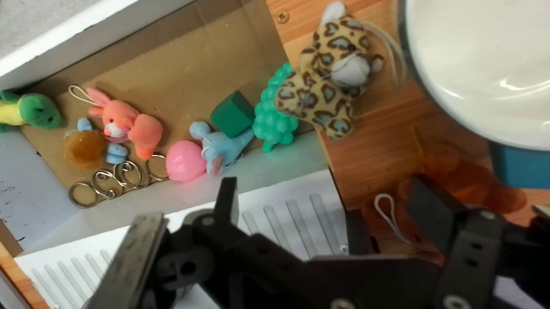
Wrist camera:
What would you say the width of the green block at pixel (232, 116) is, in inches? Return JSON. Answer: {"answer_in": 1.5}
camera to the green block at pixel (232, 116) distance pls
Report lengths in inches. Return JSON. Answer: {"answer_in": 11.3}
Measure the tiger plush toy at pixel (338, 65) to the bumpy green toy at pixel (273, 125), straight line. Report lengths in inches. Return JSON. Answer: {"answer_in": 4.8}
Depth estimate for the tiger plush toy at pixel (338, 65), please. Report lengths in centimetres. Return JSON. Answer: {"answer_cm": 16.1}
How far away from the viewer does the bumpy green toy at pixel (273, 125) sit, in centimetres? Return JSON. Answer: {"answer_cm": 27.5}
